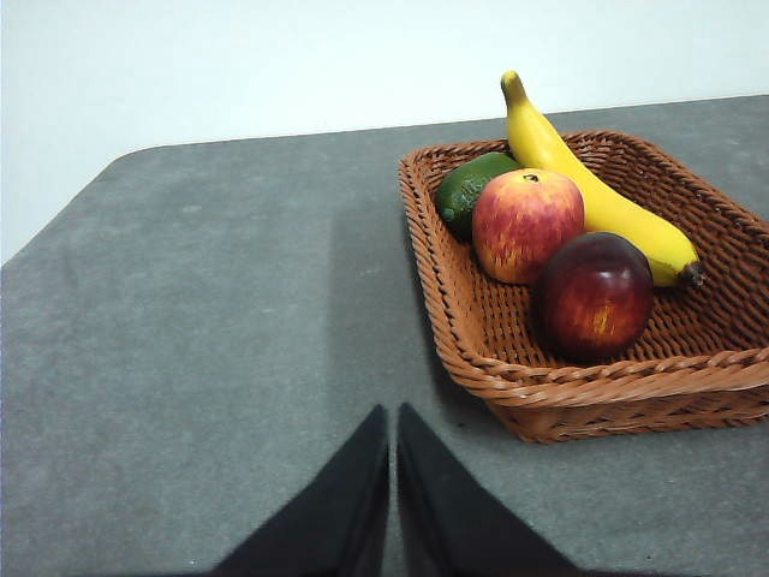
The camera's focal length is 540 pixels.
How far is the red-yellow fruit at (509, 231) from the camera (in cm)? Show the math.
Physical size ≈ 7.3 cm
Endpoints: (480, 262), (564, 176)
Apparent size = √((564 - 480)² + (262 - 176)²) = 120 px
Depth = focal length · physical size / apparent size = 540 · 7.3 / 120 = 32.9 cm
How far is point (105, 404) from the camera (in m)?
0.30
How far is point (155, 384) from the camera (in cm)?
31.0
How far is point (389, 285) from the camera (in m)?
0.39
